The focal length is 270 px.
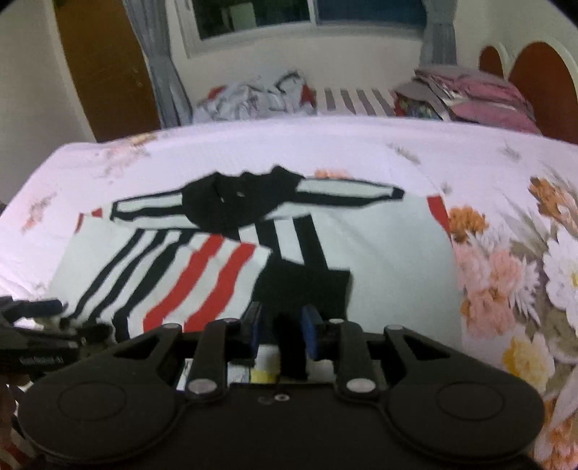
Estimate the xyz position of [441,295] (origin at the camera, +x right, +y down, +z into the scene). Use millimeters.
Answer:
(125, 39, 183)

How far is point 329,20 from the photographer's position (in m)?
1.233

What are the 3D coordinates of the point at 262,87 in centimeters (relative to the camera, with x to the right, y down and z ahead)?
(-10.7, -79.8, 118.1)

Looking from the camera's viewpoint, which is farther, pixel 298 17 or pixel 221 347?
pixel 298 17

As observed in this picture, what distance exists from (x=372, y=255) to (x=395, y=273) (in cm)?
2.5

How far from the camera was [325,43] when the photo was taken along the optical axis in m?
1.322

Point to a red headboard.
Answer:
(542,83)

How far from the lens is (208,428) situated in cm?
4.3

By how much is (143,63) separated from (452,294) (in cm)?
217.2

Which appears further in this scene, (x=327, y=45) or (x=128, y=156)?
(x=327, y=45)

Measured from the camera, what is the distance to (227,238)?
261 mm

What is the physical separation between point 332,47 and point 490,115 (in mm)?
1139

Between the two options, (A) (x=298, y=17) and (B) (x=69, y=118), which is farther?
(B) (x=69, y=118)

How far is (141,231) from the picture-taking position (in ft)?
0.947

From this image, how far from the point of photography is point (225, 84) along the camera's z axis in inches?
60.56

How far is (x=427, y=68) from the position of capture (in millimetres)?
897

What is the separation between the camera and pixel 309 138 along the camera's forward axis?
39.6 centimetres

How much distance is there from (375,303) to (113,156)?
1.914 feet
